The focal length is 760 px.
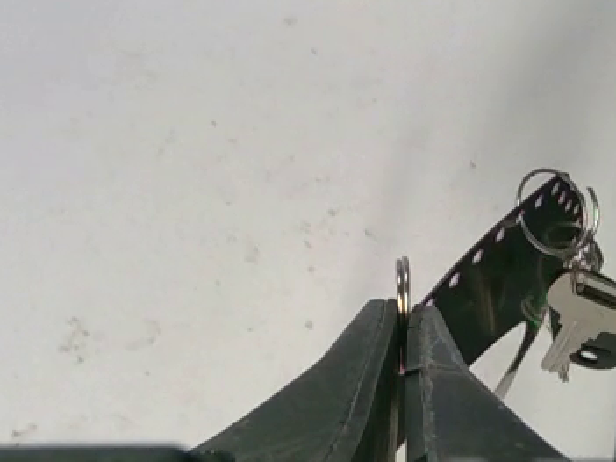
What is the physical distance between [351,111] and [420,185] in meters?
0.100

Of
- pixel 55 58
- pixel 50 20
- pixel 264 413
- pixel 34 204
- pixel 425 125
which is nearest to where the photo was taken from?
pixel 264 413

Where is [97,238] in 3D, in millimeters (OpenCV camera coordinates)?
(-149, 5, 584)

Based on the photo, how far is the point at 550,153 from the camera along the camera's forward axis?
51.7 cm

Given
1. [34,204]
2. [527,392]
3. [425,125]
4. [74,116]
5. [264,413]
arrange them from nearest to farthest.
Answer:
1. [264,413]
2. [527,392]
3. [425,125]
4. [34,204]
5. [74,116]

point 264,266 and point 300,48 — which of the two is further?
point 300,48

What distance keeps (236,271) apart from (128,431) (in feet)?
0.399

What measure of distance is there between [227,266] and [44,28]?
388 mm

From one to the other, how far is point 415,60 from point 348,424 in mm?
558

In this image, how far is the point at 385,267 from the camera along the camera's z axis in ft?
1.624

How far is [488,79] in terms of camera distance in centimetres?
57.9

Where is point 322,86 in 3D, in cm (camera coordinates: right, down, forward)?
(1.4, -11.7, 62.4)

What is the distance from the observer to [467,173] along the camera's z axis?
1.725 ft

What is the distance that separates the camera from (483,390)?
3.74 inches

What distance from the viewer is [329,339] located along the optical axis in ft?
1.555

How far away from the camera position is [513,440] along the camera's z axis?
0.080m

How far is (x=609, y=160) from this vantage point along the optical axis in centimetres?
49.8

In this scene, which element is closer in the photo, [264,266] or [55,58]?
[264,266]

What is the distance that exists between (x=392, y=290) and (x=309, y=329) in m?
0.057

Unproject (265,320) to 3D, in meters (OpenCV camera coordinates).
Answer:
(-0.024, 0.057, 0.497)

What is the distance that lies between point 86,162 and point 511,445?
1.970ft

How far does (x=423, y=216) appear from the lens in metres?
0.512

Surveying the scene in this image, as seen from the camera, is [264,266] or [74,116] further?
[74,116]
